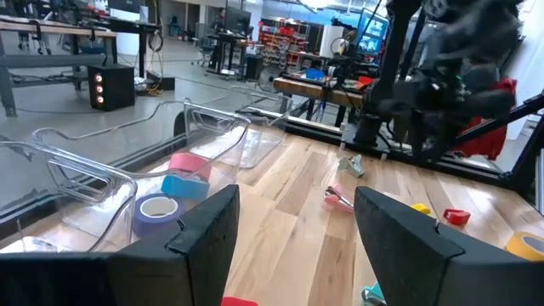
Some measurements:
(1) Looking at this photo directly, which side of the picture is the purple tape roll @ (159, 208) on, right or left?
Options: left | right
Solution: left
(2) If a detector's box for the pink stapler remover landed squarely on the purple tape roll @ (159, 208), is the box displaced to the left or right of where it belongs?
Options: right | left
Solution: left
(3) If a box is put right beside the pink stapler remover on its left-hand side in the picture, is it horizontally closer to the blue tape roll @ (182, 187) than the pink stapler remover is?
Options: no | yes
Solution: yes
